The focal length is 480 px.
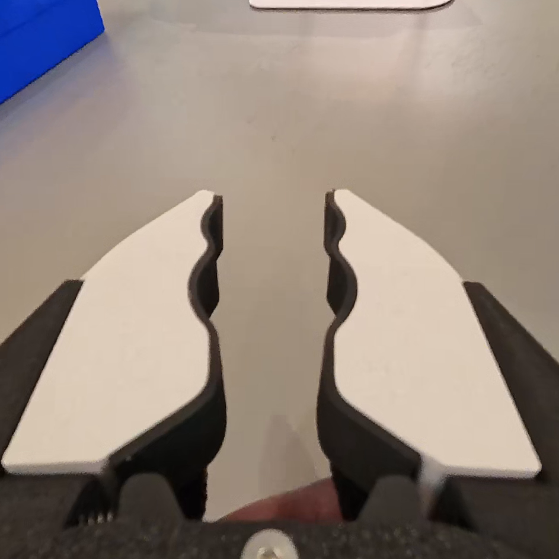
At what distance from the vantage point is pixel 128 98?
0.408 m

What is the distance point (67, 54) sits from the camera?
0.494 metres

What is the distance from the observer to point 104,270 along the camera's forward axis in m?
0.096

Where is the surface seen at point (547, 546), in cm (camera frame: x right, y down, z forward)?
(3.0, 3.0, 5.8)

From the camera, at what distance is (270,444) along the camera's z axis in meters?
0.190

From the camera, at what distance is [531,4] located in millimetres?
408

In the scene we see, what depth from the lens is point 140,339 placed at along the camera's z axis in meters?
0.081

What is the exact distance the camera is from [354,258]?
0.327 feet

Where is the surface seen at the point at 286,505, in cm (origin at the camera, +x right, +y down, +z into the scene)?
(0.2, 7.7, 17.6)

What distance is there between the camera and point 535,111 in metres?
0.303

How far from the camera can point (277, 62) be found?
41.1 centimetres
